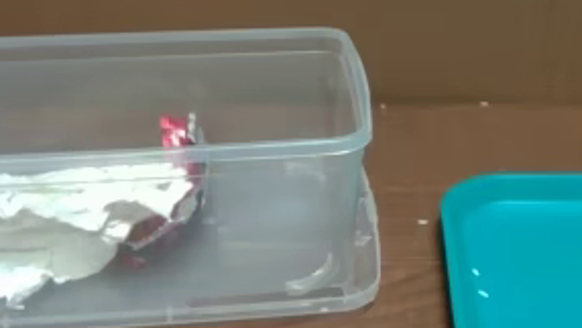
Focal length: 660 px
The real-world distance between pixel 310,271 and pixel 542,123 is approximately 30 cm.
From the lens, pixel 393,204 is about 46 cm away.
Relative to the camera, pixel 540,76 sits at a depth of 59 cm.
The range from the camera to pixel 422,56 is 60 cm.
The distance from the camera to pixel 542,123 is 56 cm.
